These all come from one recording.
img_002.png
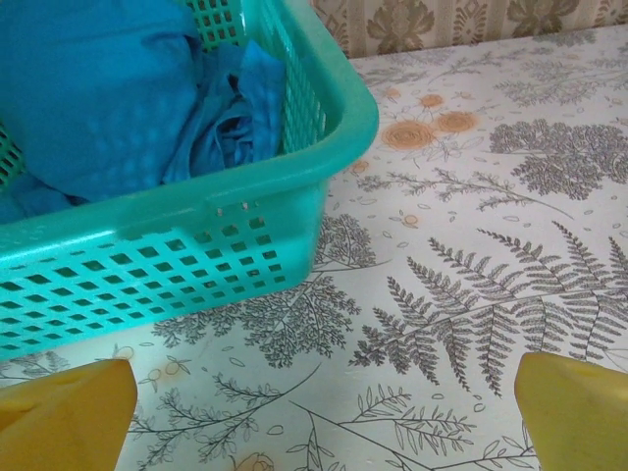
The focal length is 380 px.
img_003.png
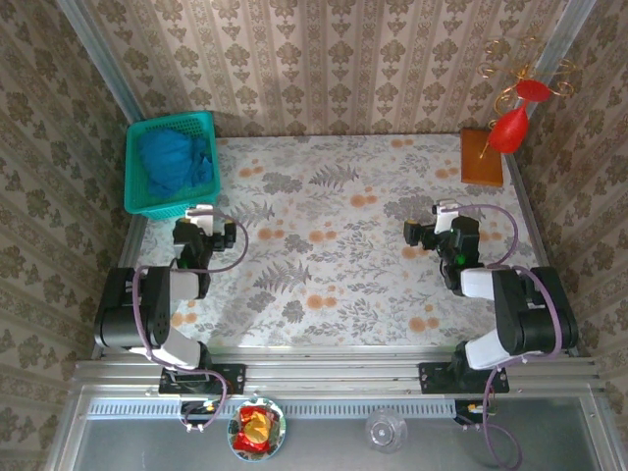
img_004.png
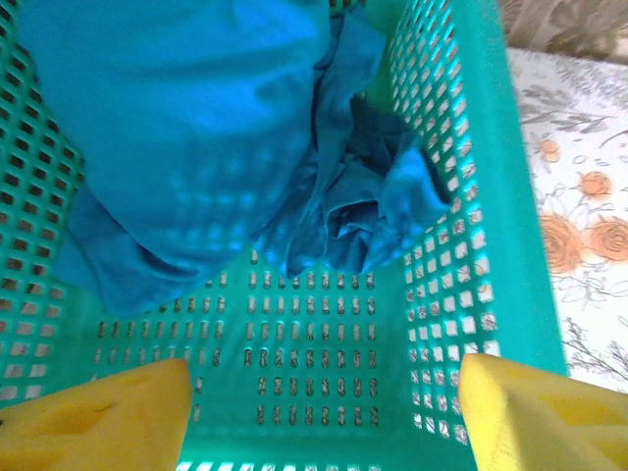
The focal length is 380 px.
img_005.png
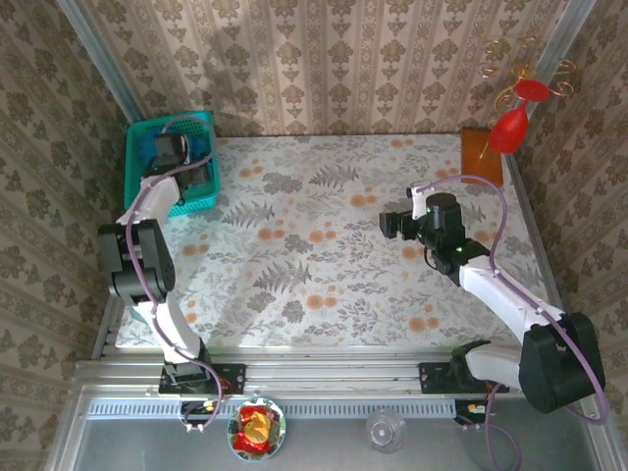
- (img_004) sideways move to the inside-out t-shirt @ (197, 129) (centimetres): 6.0 left
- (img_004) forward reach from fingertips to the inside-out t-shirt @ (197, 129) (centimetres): 11.9
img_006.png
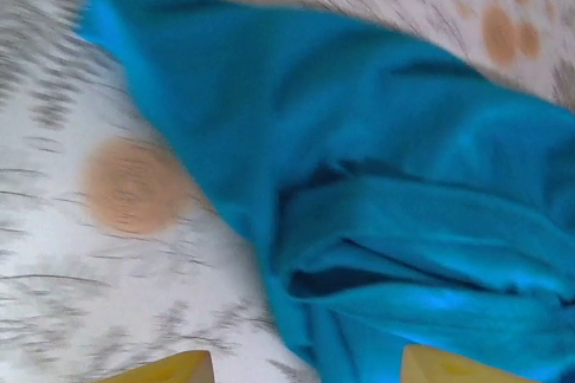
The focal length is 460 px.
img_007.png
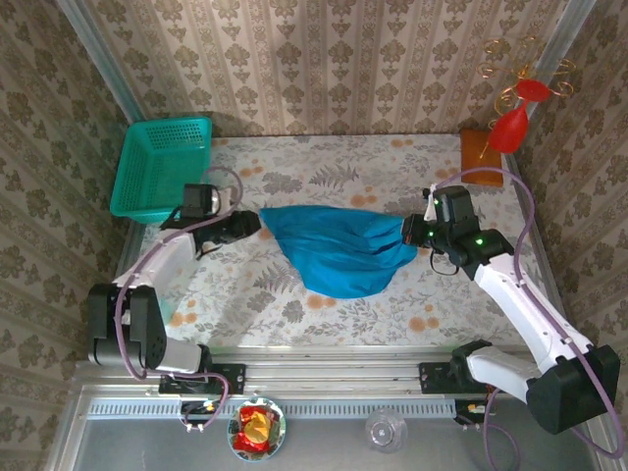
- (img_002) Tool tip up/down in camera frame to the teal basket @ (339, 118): up
